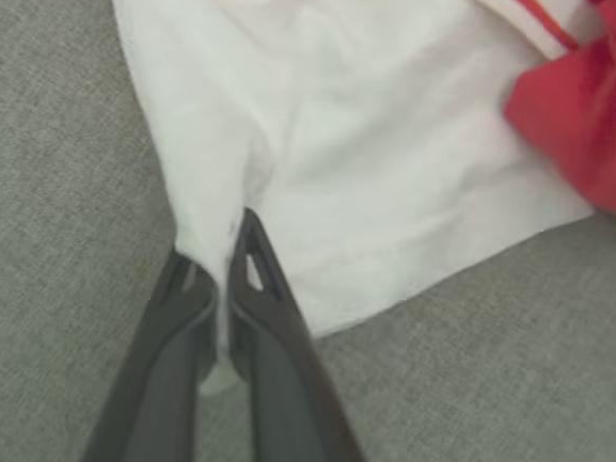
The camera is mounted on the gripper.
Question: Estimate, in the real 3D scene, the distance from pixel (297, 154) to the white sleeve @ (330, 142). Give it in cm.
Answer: 0.9 centimeters

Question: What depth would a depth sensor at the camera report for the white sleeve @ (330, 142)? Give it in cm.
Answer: 13.2 centimeters

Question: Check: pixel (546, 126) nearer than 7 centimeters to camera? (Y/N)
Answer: N

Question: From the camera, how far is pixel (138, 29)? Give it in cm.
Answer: 12.5 centimeters

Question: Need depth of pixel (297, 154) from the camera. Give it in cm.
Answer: 13.1 centimeters

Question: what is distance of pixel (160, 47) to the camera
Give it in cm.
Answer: 12.4 centimeters

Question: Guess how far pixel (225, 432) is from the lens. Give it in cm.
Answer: 14.2 centimeters

